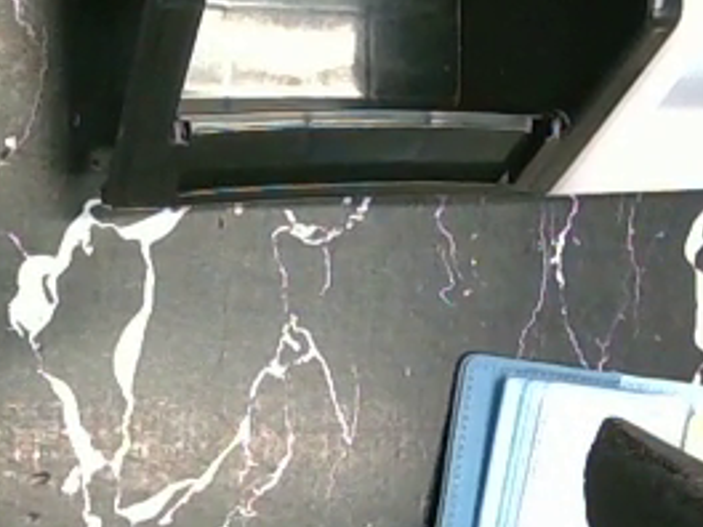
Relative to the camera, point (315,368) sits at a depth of 11.5 in.
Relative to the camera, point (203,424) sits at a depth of 11.0 in.
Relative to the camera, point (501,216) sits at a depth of 12.4 in.
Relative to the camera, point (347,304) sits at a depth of 11.6 in.
